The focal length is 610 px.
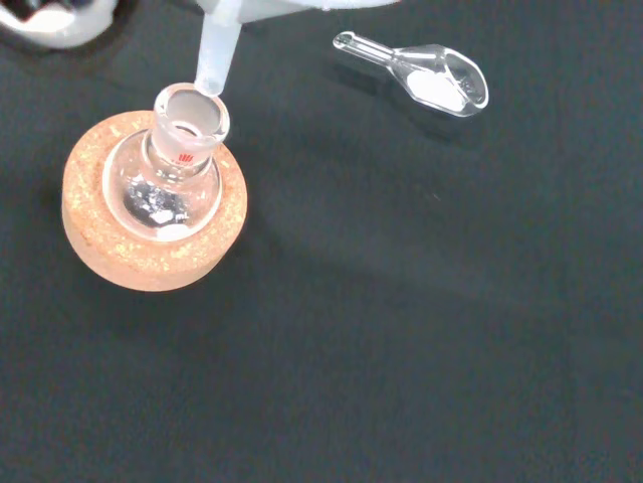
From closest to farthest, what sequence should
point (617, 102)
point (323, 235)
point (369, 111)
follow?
point (323, 235) < point (369, 111) < point (617, 102)

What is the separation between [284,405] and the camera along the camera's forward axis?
0.291m

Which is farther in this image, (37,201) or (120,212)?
(37,201)

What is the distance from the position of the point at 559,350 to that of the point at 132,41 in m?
0.297

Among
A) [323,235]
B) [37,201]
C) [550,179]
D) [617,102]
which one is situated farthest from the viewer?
[617,102]

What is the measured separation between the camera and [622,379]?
38.2 centimetres

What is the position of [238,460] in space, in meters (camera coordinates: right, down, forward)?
(-0.038, 0.097, 0.274)

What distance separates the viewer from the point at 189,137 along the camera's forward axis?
0.717ft

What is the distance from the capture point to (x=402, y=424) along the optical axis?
0.312 m

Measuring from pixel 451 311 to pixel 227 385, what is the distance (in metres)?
0.136

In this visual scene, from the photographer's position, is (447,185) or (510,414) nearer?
(510,414)

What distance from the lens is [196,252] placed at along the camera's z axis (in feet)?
0.872

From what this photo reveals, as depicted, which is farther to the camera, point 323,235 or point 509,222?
point 509,222

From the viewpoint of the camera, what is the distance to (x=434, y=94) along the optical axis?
391mm

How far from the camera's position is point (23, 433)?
0.245 m

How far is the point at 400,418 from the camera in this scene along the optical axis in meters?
0.313

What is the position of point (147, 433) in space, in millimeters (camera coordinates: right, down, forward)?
(-75, 81, 263)

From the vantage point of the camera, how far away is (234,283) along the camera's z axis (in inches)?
11.84

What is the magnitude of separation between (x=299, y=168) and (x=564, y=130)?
0.212 meters

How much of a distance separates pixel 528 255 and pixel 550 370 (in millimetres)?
71

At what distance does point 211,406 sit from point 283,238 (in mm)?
92

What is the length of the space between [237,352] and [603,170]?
30.1 cm

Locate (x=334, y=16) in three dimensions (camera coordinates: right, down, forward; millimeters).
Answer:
(6, -141, 385)
